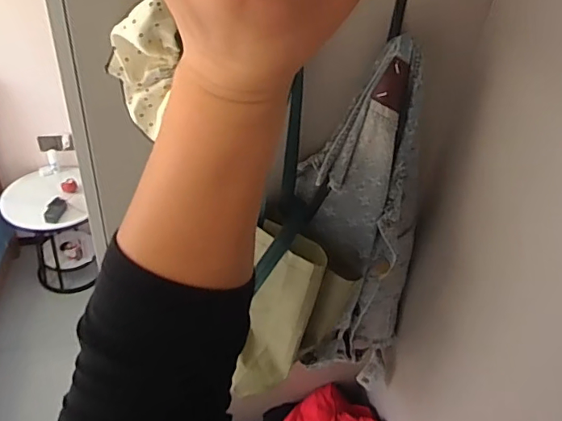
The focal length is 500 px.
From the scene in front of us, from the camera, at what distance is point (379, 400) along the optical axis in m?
1.146

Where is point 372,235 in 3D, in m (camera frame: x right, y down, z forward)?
(0.140, 0.038, 0.764)

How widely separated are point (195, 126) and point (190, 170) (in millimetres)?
21

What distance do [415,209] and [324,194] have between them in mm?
180

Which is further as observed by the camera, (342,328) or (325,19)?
(342,328)

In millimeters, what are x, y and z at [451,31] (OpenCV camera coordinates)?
(240, -253, 701)

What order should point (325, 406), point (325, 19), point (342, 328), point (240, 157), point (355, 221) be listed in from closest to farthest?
point (325, 19) → point (240, 157) → point (355, 221) → point (342, 328) → point (325, 406)

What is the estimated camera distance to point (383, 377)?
1.110 m

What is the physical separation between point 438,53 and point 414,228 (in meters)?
0.309

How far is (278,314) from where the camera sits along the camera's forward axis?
31.25 inches

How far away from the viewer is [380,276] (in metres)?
0.823

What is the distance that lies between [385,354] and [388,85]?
646 millimetres

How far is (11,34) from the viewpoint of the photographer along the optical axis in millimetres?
2271

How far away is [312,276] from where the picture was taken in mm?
705

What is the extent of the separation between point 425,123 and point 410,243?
225mm

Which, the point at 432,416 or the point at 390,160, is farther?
the point at 432,416

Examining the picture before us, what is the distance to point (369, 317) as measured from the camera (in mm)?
956

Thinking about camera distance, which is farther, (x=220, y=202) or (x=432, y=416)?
(x=432, y=416)

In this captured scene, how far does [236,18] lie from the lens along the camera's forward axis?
17.8cm

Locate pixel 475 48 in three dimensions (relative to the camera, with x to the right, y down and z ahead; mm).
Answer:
(272, -227, 698)

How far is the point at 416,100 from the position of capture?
26.49 inches

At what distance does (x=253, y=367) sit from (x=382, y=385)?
15.94 inches

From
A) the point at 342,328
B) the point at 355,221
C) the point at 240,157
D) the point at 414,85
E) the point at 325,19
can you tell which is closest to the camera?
the point at 325,19
